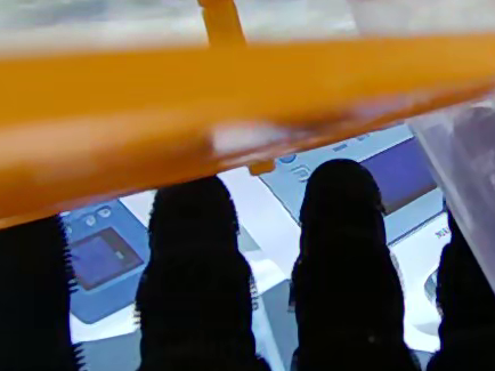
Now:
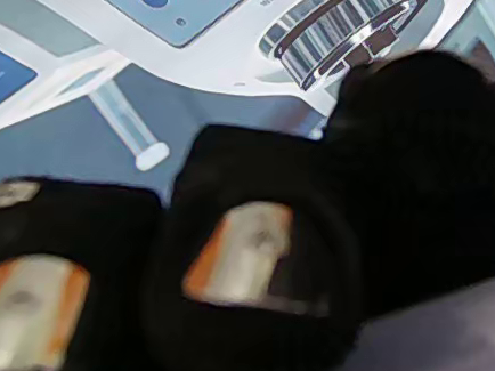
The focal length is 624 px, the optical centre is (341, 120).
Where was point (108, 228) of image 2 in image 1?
on the gripper
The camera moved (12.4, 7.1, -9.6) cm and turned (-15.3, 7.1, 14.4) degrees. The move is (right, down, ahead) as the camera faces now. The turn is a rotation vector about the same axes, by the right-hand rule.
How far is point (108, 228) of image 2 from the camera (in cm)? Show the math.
Same point in image 1: it moves with the camera, so can't triangulate
Estimated depth ≈ 7.5 cm
